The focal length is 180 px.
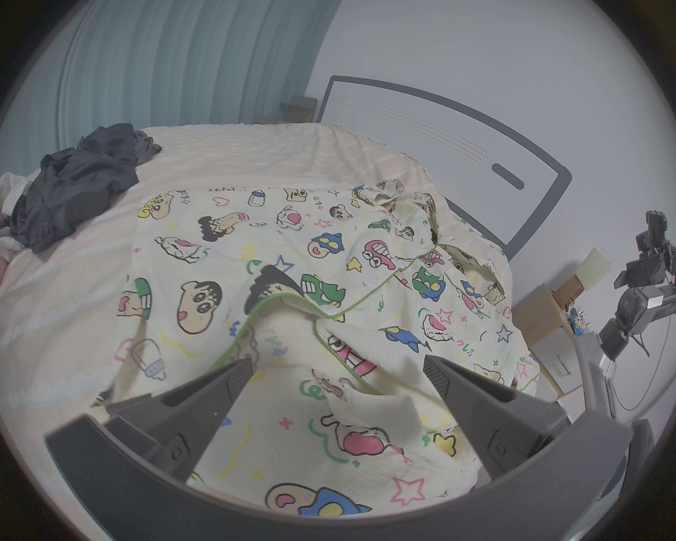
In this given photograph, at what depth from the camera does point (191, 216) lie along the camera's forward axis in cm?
17.9

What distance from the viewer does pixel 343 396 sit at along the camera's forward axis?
10.7cm

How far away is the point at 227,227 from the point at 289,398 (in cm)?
18.7

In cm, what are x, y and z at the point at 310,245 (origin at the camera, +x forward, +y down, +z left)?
(21.4, -2.9, 3.2)

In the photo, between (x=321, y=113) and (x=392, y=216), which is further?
(x=321, y=113)

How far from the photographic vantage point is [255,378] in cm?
10.5

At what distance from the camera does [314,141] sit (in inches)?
23.20

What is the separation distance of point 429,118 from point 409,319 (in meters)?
0.97

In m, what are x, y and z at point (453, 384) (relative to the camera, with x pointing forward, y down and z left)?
(0.061, 0.048, -0.049)

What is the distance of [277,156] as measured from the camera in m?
0.44

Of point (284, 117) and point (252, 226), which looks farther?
point (284, 117)

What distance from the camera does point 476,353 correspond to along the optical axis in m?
0.17

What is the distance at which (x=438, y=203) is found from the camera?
20.82 inches

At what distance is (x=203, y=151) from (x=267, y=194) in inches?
12.98

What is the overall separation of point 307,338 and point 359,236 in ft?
0.55

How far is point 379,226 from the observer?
293 millimetres

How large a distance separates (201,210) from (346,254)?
0.635 ft

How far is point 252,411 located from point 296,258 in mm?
138

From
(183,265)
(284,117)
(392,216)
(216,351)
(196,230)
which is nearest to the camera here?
(216,351)

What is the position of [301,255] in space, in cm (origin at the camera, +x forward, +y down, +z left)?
(19.1, -1.5, 3.7)

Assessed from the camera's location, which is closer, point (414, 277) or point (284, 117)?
point (414, 277)

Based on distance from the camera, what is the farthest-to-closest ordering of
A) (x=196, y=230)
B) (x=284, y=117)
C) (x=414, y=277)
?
(x=284, y=117) > (x=414, y=277) > (x=196, y=230)

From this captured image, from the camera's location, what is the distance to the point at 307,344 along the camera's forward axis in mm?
133
